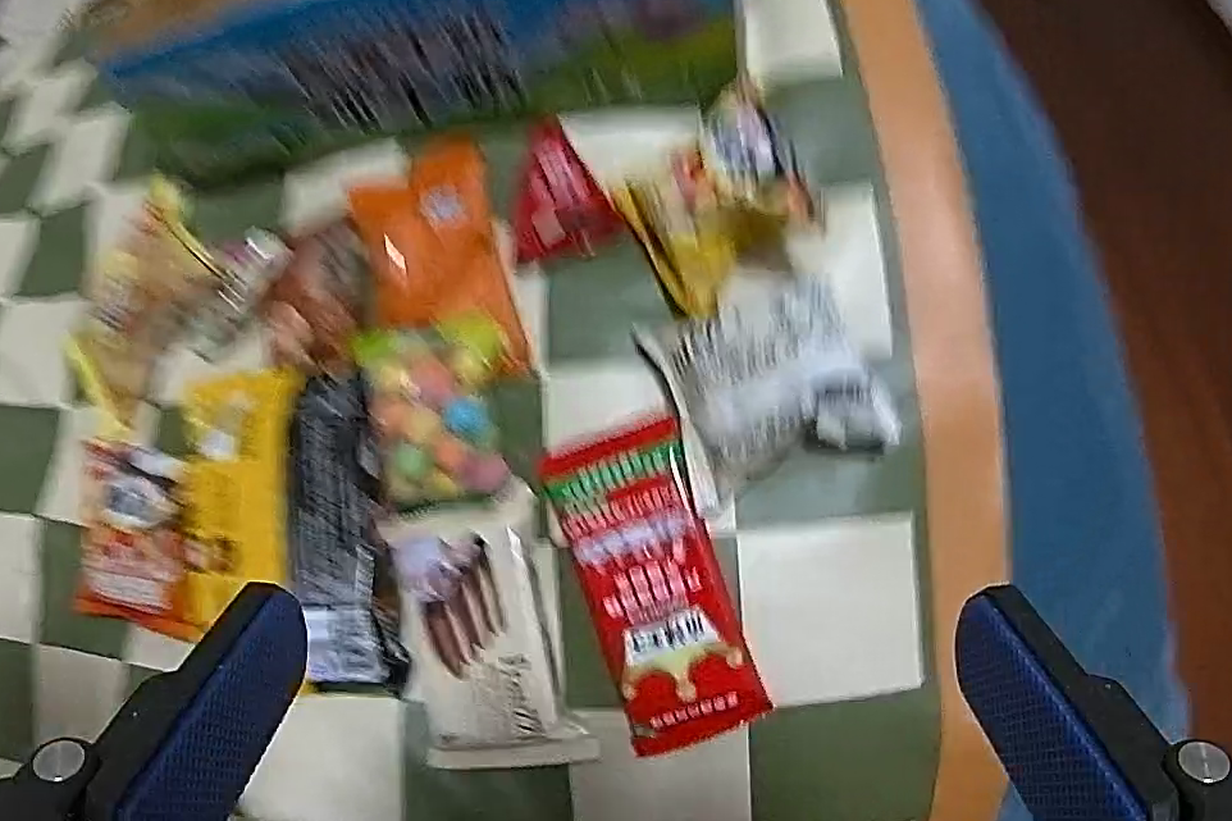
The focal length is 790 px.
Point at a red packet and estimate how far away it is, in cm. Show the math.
Pixel: (653, 583)
Edges: (587, 606), (719, 564)
Apparent size = √((719 - 587)² + (606 - 564)²) = 139 px
True size ≈ 5.6 cm
Depth = focal length × true size / apparent size = 790 × 5.6 / 139 = 31.8 cm
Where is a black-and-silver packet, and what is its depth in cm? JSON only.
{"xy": [338, 518], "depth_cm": 33.1}
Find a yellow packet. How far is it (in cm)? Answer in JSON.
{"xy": [237, 482], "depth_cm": 33.1}
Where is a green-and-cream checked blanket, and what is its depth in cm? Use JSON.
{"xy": [813, 597], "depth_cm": 30.7}
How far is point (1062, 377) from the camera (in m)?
0.360
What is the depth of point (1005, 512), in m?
0.312
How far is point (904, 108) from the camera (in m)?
0.368
